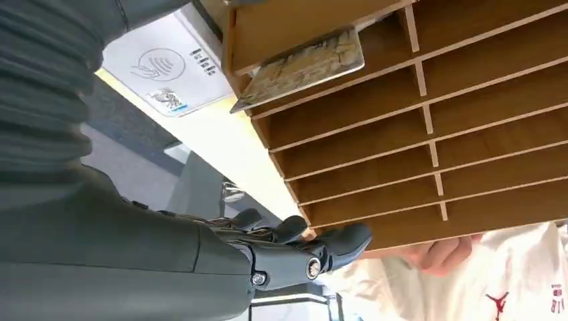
I want the one farther from the camera, the patterned card at pixel 305,67 or the spot at pixel 240,172.
Answer: The spot at pixel 240,172
How distant is the spot at pixel 490,286 from the patterned card at pixel 305,67?
Answer: 66.5 cm
If I'm looking through this camera, how far away is the spot at pixel 172,105?
Answer: 24.1 cm
In terms of distance to the camera, which is greater: the spot at pixel 503,283 or the spot at pixel 454,243?
Answer: The spot at pixel 503,283
The spot at pixel 490,286 — depth?
Answer: 57.1 cm
